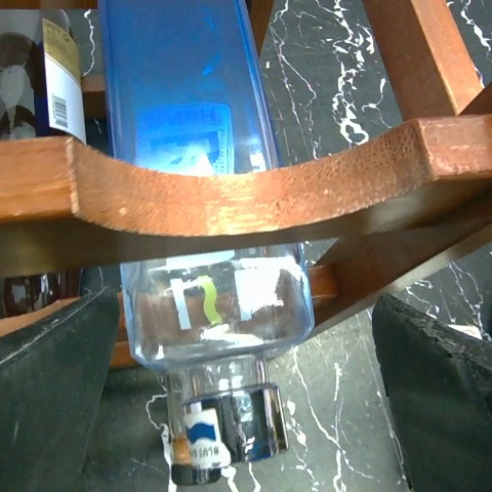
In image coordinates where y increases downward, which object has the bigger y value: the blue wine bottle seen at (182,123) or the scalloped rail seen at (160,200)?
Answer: the scalloped rail
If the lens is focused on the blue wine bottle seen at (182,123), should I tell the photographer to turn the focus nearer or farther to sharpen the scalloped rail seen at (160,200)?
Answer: nearer
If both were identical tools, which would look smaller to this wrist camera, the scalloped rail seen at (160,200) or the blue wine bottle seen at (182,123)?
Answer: the blue wine bottle
